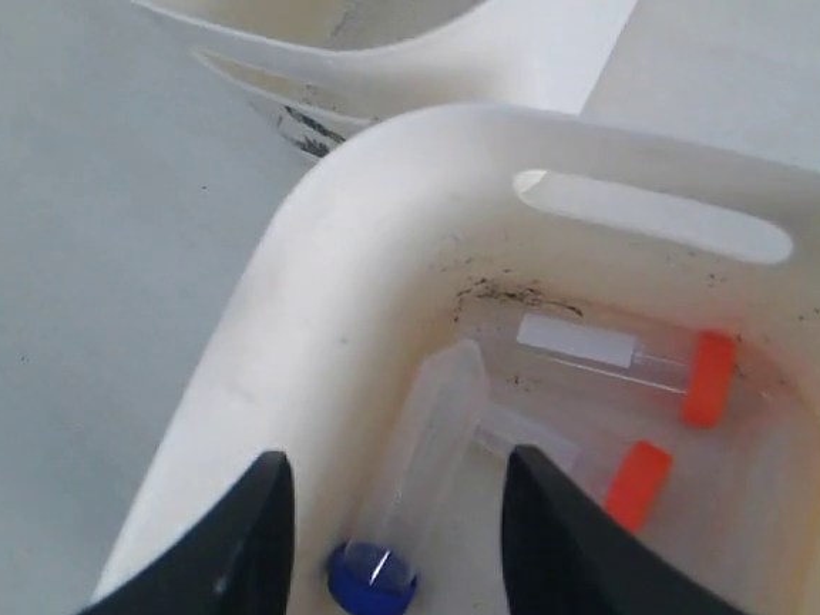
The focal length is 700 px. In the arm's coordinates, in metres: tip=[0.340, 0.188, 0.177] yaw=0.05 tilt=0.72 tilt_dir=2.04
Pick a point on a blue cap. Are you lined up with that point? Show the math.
Blue cap: pixel (379, 601)
Going straight down, the gripper lands at: (540, 515)
Gap right in the image ≈ -0.061 m
Gap up in the image ≈ -0.033 m
Image right, in the arm's axes = (cos(yaw), sin(yaw)) = (cos(0.05), sin(0.05)) = (0.999, 0.050)
Image up, in the arm's axes = (-sin(yaw), cos(yaw)) = (-0.050, 0.999)
Move = gap right · image right + gap up · image up = -0.061 · (0.999, 0.050) + (-0.033) · (-0.050, 0.999) = (-0.059, -0.036) m
Target = tip + move = (0.340, 0.188) + (-0.059, -0.036) = (0.281, 0.152) m
Distance to move = √((-0.059)² + (-0.036)²) = 0.069 m
Lined up (within 0.02 m)? 0.069 ≥ 0.02, so no
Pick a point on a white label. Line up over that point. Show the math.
White label: pixel (610, 348)
Going straight down, the gripper lands at: (540, 515)
Gap right in the image ≈ 0.032 m
Gap up in the image ≈ 0.065 m
Image right, in the arm's axes = (cos(yaw), sin(yaw)) = (cos(0.05), sin(0.05)) = (0.999, 0.050)
Image up, in the arm's axes = (-sin(yaw), cos(yaw)) = (-0.050, 0.999)
Move = gap right · image right + gap up · image up = 0.032 · (0.999, 0.050) + 0.065 · (-0.050, 0.999) = (0.029, 0.067) m
Target = tip + move = (0.340, 0.188) + (0.029, 0.067) = (0.369, 0.255) m
Distance to move = √(0.029² + 0.067²) = 0.073 m
Lined up to begin with (within 0.02 m)? 0.073 ≥ 0.02, so no
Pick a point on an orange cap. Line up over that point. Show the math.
Orange cap: pixel (638, 483)
Going straight down, the gripper lands at: (540, 515)
Gap right in the image ≈ 0.039 m
Gap up in the image ≈ 0.012 m
Image right, in the arm's axes = (cos(yaw), sin(yaw)) = (cos(0.05), sin(0.05)) = (0.999, 0.050)
Image up, in the arm's axes = (-sin(yaw), cos(yaw)) = (-0.050, 0.999)
Move = gap right · image right + gap up · image up = 0.039 · (0.999, 0.050) + 0.012 · (-0.050, 0.999) = (0.038, 0.014) m
Target = tip + move = (0.340, 0.188) + (0.038, 0.014) = (0.378, 0.202) m
Distance to move = √(0.038² + 0.014²) = 0.040 m
Lined up to begin with (within 0.02 m)? 0.040 ≥ 0.02, so no
